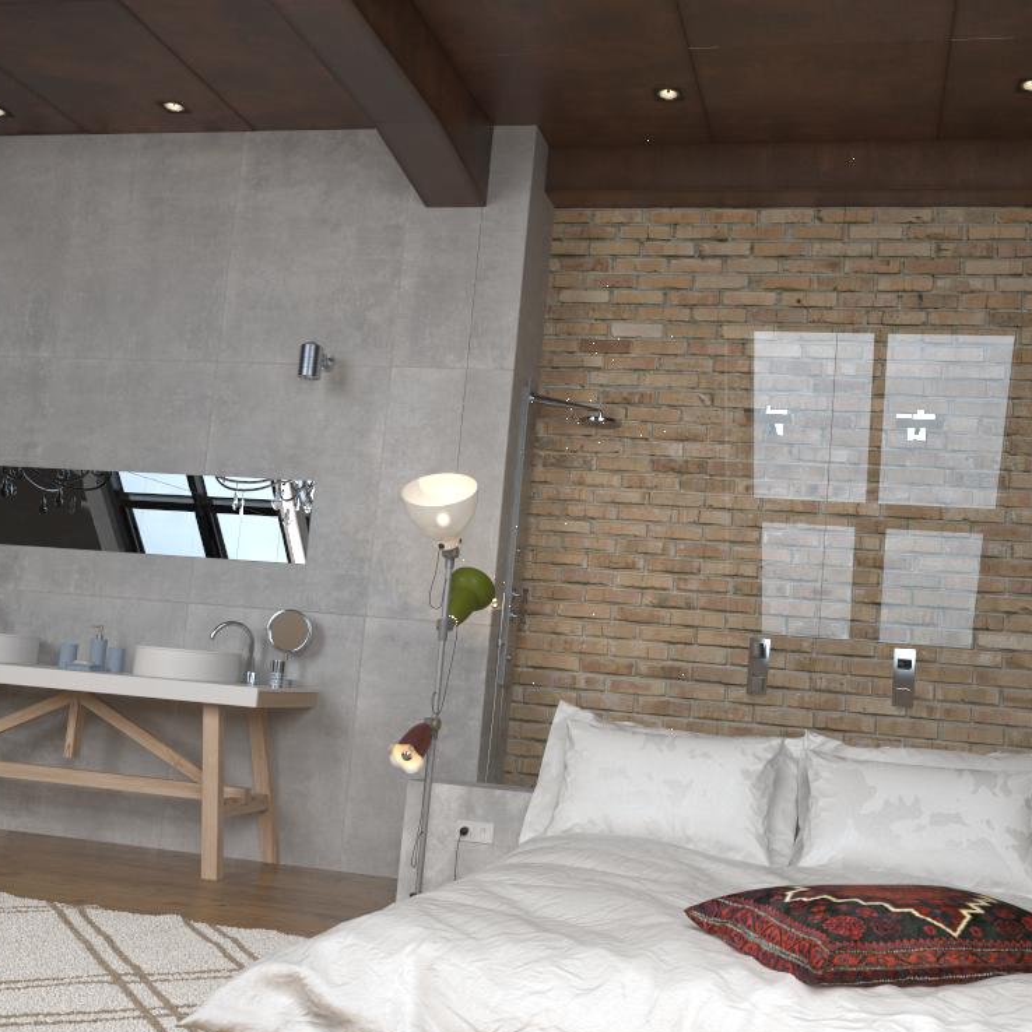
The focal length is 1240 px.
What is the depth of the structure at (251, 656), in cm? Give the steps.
Edge pixels: (212, 630), (256, 682)
Actual span ≈ 29.7 cm
Span in the image = √((256 - 212)² + (682 - 630)²) = 68 px
Depth = focal length × actual span / span in the image = 1240 × 29.7 / 68 = 541.6 cm
